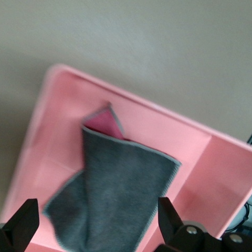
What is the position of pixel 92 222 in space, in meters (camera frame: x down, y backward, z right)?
(0.153, -0.317, -0.053)

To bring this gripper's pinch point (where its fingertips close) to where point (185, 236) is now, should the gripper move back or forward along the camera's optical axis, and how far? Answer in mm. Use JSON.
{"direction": "back", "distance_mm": 61}

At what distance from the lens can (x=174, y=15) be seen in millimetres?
265

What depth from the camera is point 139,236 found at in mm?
344

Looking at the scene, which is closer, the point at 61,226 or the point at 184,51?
the point at 184,51

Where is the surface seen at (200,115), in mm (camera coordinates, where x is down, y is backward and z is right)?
(-16, -309, 111)

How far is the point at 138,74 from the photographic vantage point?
28.0cm

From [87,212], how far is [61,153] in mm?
105

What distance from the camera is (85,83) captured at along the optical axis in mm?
273

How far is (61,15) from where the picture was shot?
0.249 m

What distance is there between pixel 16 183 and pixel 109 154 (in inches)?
4.93

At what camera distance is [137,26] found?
0.864 ft

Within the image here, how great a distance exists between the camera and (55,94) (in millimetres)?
230

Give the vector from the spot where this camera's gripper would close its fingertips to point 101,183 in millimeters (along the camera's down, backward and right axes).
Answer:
(27, -140, -16)

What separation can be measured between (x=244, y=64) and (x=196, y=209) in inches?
8.60

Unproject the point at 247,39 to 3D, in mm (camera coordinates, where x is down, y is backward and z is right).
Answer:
(-117, -285, 164)

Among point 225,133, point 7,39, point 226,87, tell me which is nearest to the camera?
point 7,39

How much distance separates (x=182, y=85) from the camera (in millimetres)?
293

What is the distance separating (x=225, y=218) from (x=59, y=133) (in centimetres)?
24.3

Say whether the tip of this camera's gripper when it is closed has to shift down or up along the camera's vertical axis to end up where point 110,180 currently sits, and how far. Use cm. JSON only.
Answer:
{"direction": "down", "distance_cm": 2.2}

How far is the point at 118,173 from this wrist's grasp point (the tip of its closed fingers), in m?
0.142

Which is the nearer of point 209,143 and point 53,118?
point 53,118

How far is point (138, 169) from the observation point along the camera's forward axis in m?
0.308

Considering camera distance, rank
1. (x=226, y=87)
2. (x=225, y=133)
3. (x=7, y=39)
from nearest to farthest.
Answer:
1. (x=7, y=39)
2. (x=226, y=87)
3. (x=225, y=133)

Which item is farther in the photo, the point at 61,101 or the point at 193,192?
the point at 193,192

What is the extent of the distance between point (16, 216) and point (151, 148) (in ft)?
0.720

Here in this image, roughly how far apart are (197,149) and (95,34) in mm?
225
